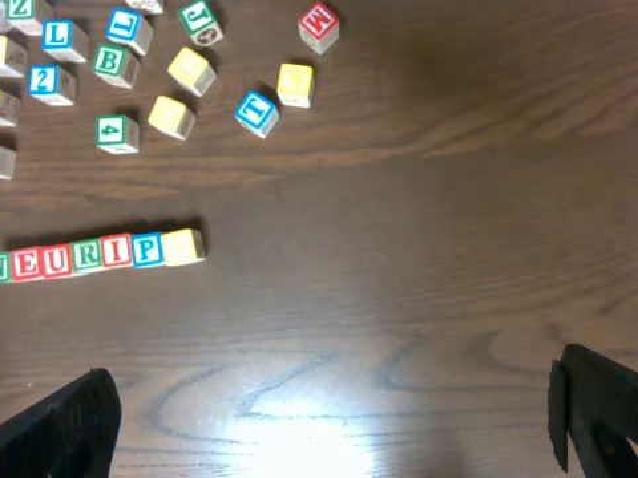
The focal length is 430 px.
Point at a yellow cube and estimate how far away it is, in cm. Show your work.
Position in the image: (297, 73)
Edges: (295, 65), (295, 105)
Size in pixels = 105 - 65 = 40 px
Physical size ≈ 3.7 cm
Depth = focal length * physical size / size in pixels = 430 * 3.7 / 40 = 39.8 cm
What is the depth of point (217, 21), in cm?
45.3
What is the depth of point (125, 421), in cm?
43.1
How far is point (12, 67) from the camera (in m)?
0.44
